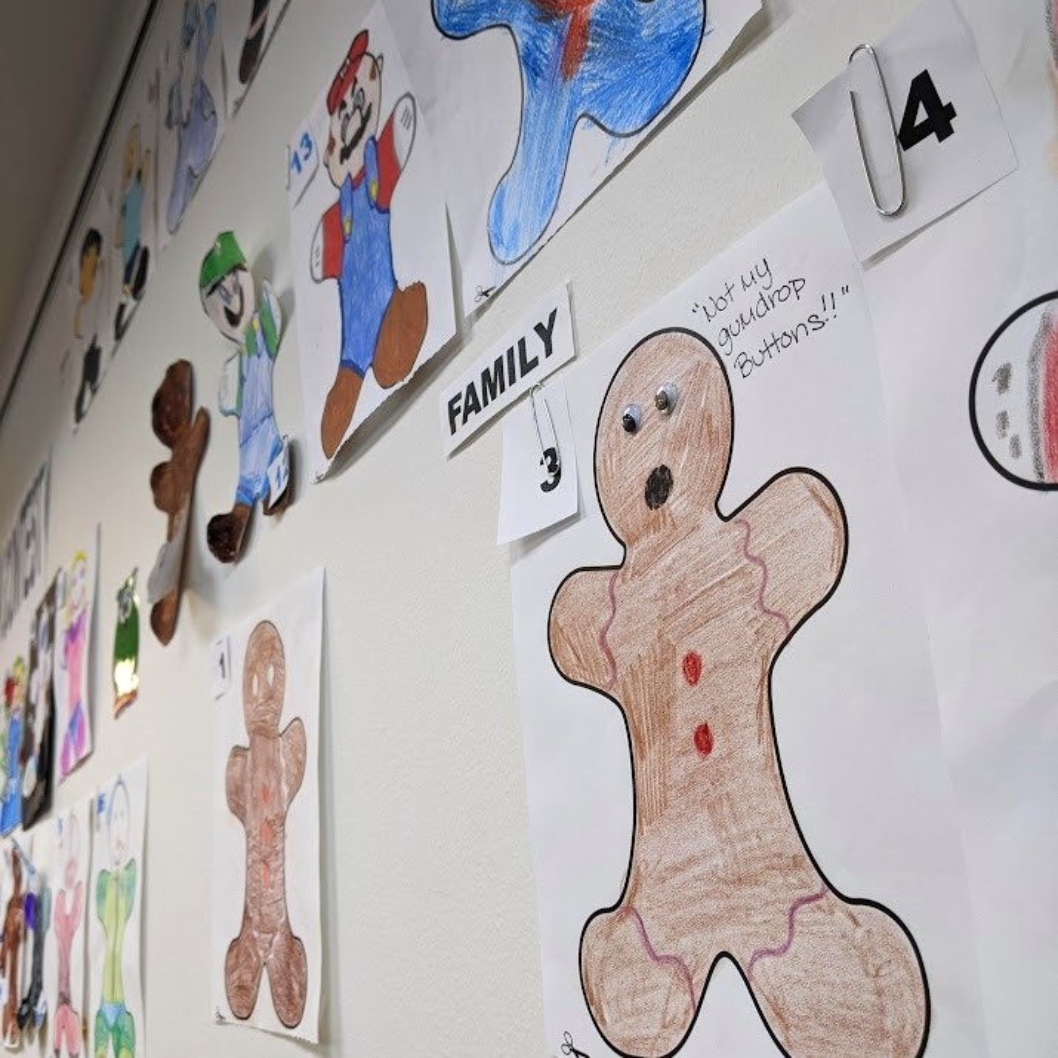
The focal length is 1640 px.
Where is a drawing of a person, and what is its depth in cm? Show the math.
Position in the image: (364, 240)
Opposite edges: (332, 456), (364, 30)
Size in the image = √((364 - 332)² + (456 - 30)²) = 427 px
True size ≈ 24.6 cm
Distance = focal length × true size / size in the image = 1640 × 24.6 / 427 = 94.5 cm
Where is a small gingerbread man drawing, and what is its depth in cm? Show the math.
Position in the image: (265, 838)
Opposite edges: (265, 622), (289, 1027)
Size in the image = √((289 - 265)² + (1027 - 622)²) = 406 px
True size ≈ 24.6 cm
Distance = focal length × true size / size in the image = 1640 × 24.6 / 406 = 99.4 cm
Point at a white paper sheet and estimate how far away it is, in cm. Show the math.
Position in the image: (267, 819)
Opposite edges: (262, 1027), (275, 601)
Size in the image = √((275 - 262)² + (1027 - 601)²) = 426 px
True size ≈ 25.7 cm
Distance = focal length × true size / size in the image = 1640 × 25.7 / 426 = 98.9 cm
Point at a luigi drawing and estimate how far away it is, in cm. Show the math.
Position in the image: (246, 388)
Opposite edges: (228, 231), (237, 557)
Size in the image = √((237 - 228)² + (557 - 231)²) = 326 px
True size ≈ 21.8 cm
Distance = focal length × true size / size in the image = 1640 × 21.8 / 326 = 109.7 cm
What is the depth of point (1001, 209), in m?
0.599
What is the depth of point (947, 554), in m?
0.602
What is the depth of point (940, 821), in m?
0.602
